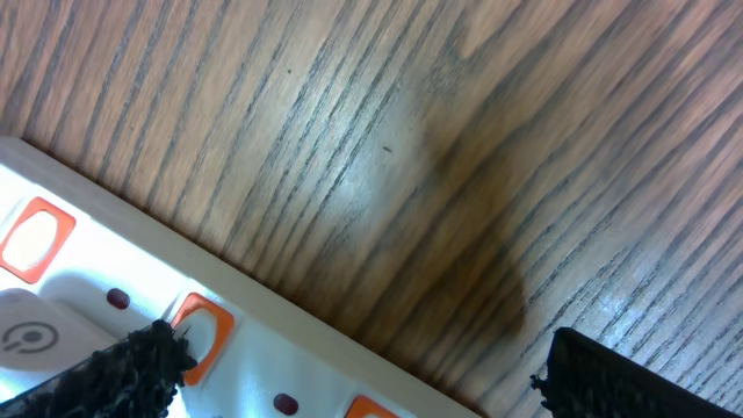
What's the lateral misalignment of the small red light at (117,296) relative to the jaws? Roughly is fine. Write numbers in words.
Left sixty-eight millimetres
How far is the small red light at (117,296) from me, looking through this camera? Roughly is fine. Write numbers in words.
One hundred two millimetres
